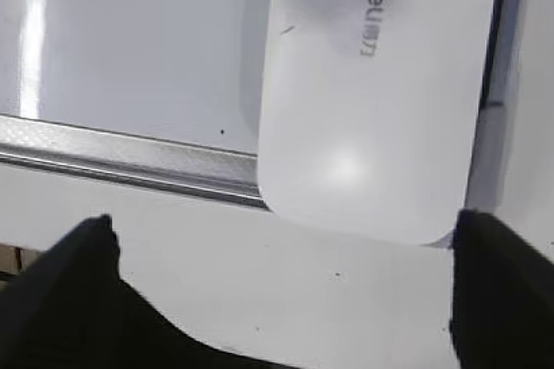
For the TCP to aim directly at the eraser at 387,20, the required in-plane correction is 31 mm to the right and 22 mm up.
